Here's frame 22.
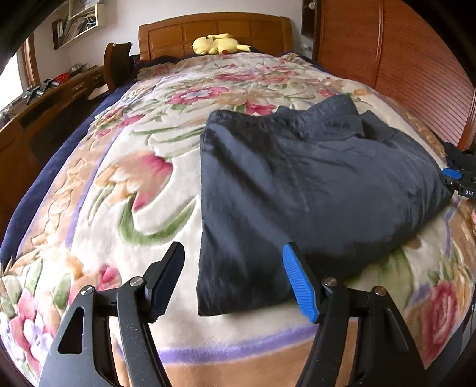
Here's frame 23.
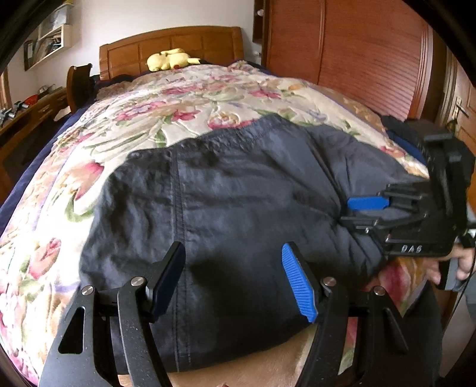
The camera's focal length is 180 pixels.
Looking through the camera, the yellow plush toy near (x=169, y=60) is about 114.4cm away.
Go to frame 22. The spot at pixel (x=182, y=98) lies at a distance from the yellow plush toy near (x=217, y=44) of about 105.3cm.
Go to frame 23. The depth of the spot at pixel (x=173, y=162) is 23.4cm.
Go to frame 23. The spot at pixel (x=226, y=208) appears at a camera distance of 17.4cm.
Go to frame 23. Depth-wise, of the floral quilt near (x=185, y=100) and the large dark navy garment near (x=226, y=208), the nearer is the large dark navy garment.
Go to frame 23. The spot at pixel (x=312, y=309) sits 6.2cm from the camera.
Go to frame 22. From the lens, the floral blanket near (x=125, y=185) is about 25.6cm away.
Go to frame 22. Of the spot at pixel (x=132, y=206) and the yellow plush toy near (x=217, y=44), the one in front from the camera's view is the spot at pixel (x=132, y=206).
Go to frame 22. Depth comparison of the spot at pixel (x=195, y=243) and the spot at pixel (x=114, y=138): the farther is the spot at pixel (x=114, y=138).
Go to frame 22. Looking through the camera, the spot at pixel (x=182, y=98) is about 52.0cm away.
